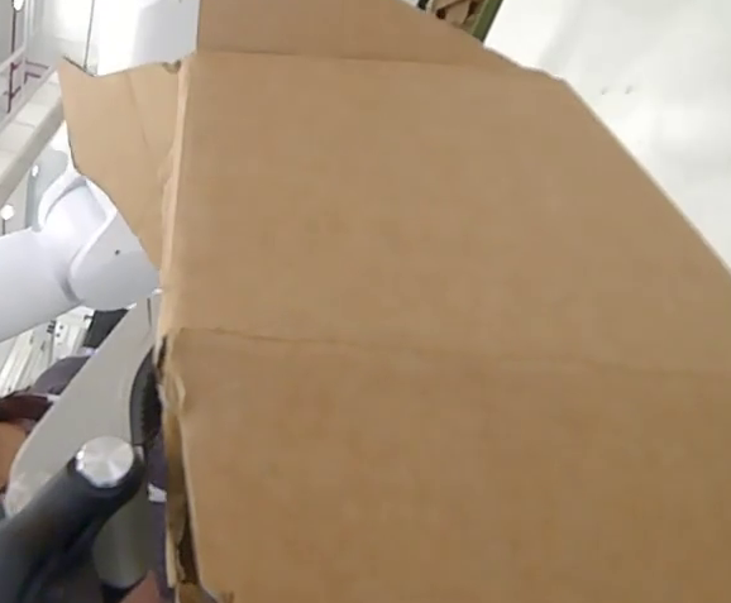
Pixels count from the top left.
The estimated depth of the spot at [369, 353] from the camera is 71 millimetres.
In camera coordinates, the cardboard seen at [485, 410] has a depth of 71 millimetres.
The actual distance between the spot at [369, 353] and the cardboard seen at [485, 410] is close to 14 millimetres.
The Euclidean distance from the spot at [47, 277] to the spot at [473, 460] measures 498 millimetres.
In this photo, of the spot at [473, 460] and the spot at [579, 115], the more distant one is the spot at [579, 115].
Checking the spot at [47, 277] against the spot at [449, 291], the one with less depth is the spot at [449, 291].
Looking through the camera, the spot at [290, 200] is about 87 millimetres away.
